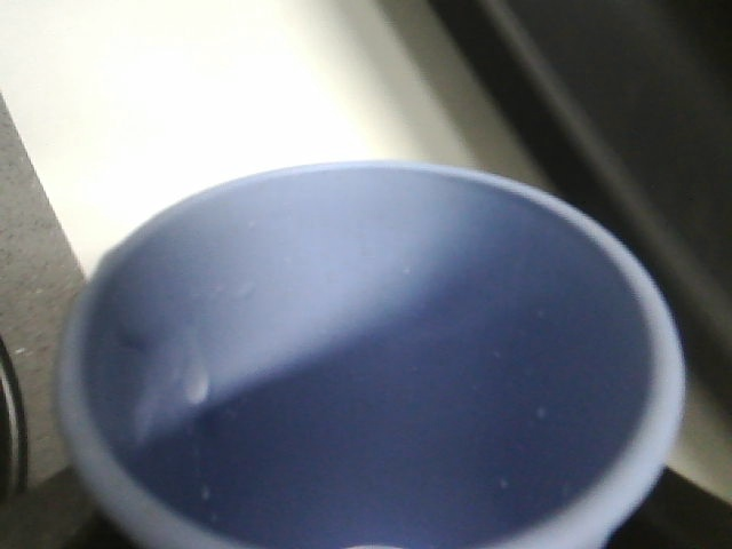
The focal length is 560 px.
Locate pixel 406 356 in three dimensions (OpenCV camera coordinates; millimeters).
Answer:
(8, 21, 126)

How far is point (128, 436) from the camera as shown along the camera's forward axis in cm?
8.2

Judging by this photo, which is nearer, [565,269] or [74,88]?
[565,269]

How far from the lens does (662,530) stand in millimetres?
66

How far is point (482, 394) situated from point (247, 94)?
28.5cm

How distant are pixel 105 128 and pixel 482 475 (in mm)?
369

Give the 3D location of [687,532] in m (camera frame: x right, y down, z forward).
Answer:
(0.036, 0.031, 0.064)

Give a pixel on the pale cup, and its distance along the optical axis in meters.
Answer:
(366, 366), 0.127 meters

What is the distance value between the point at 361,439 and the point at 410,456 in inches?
0.47

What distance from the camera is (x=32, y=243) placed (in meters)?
0.380

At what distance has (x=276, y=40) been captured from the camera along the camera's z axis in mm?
341

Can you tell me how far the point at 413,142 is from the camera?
12.36 inches

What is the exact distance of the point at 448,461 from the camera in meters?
0.127

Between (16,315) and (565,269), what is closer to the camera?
(565,269)

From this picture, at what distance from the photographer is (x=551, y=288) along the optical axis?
9.8cm

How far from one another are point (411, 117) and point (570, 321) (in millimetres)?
237

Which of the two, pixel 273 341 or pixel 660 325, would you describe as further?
pixel 273 341

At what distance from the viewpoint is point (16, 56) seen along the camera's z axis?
1.372 ft
